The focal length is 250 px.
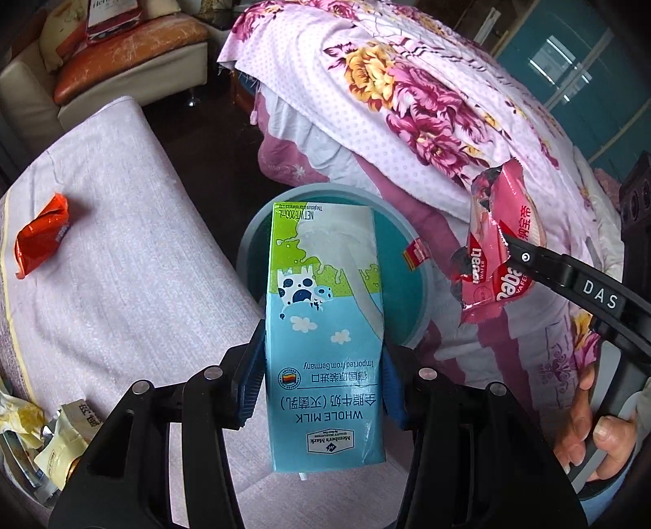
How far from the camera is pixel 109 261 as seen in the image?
158mm

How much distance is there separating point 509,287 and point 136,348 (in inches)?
10.24

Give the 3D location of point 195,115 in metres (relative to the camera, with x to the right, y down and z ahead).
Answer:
(-0.556, -0.680, 0.886)

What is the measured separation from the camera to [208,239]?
190mm

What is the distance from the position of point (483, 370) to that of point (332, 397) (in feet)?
1.489

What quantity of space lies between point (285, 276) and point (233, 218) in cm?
75.3

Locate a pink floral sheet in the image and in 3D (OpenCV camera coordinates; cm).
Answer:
[407, 102], at (11.6, -21.3, 26.1)

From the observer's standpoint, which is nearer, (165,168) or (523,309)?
(165,168)

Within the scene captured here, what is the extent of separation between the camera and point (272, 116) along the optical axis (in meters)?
0.455

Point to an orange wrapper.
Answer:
(41,240)

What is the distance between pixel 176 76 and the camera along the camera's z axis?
64.3cm

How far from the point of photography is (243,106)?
698 millimetres

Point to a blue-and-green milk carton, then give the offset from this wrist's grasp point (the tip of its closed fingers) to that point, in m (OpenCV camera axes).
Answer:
(322, 326), offset (0.002, -0.010, -0.031)

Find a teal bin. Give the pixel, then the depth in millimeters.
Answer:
(415, 301), 301 millimeters

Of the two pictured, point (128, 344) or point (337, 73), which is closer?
point (128, 344)

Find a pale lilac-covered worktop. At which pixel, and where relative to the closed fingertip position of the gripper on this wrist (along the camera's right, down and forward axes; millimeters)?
(122, 285), offset (-157, -19, 25)

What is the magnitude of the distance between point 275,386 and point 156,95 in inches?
43.50

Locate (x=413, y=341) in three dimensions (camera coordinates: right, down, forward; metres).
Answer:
(0.106, 0.085, 0.256)

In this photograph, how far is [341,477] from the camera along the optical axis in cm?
14.3

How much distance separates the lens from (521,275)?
115 mm

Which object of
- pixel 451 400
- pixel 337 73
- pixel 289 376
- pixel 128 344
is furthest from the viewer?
pixel 337 73

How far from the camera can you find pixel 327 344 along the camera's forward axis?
0.319ft
